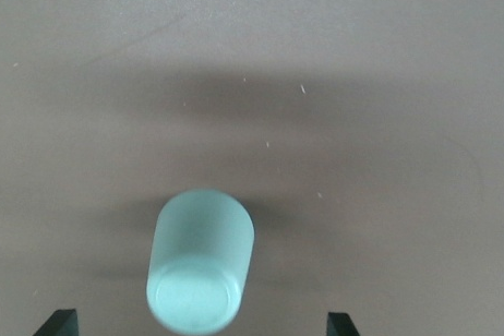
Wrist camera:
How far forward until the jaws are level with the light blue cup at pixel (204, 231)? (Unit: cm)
10.9 centimetres
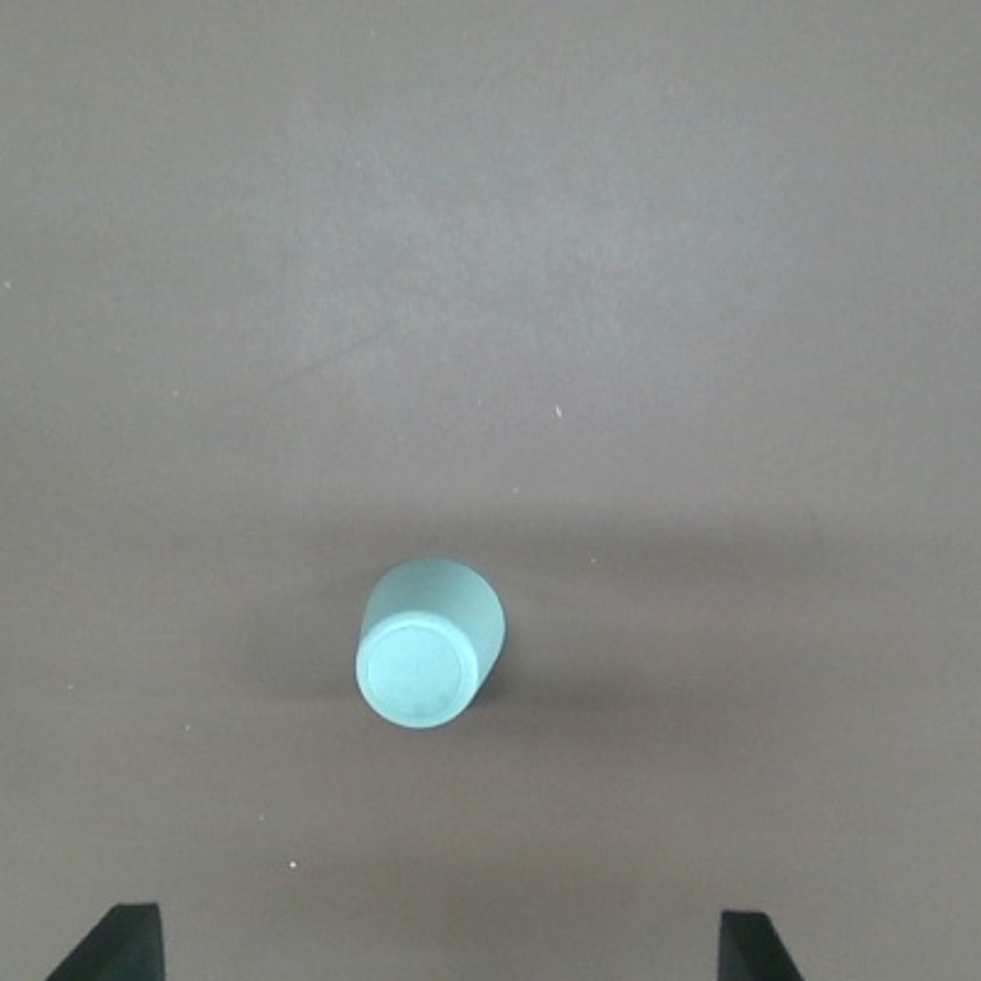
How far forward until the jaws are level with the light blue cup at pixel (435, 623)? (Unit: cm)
26.8 centimetres
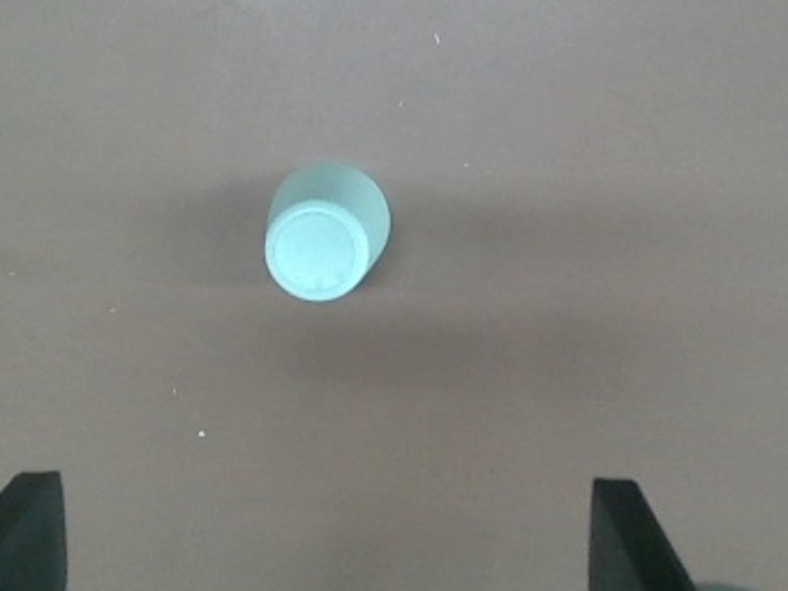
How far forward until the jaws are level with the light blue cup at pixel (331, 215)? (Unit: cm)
31.7 centimetres
